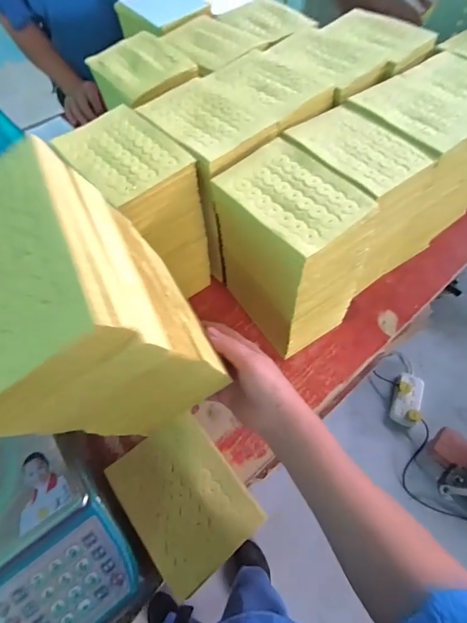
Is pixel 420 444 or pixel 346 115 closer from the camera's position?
pixel 346 115

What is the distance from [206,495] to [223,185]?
1.178 feet

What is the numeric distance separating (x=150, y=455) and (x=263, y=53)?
0.61 meters

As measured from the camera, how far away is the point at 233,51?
56.3cm

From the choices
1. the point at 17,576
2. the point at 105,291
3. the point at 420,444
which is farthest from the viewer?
the point at 420,444

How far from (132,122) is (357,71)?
1.093ft

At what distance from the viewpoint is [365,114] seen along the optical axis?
48.1 cm

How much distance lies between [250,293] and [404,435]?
3.678 ft

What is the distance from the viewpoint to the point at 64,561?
35.0 centimetres

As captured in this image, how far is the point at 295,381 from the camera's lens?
518 millimetres

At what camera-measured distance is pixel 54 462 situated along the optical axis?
14.37 inches

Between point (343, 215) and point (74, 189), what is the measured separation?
10.52 inches

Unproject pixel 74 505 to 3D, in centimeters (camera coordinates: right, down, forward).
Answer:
(-15.6, 19.1, 34.8)

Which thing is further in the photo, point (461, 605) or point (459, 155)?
point (459, 155)

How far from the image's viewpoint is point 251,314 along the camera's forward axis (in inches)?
22.42

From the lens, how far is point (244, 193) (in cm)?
40.6

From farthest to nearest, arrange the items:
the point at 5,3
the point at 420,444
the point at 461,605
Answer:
1. the point at 420,444
2. the point at 5,3
3. the point at 461,605

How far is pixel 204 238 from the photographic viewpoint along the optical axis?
0.52 m

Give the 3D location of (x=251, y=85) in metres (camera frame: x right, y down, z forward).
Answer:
(0.025, -0.323, 0.504)

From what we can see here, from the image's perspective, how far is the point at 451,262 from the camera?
0.62m

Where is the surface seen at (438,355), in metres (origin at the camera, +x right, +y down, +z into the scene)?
(0.853, 0.184, 1.470)

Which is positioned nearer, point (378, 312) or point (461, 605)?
point (461, 605)

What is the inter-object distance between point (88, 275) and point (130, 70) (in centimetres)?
48.9
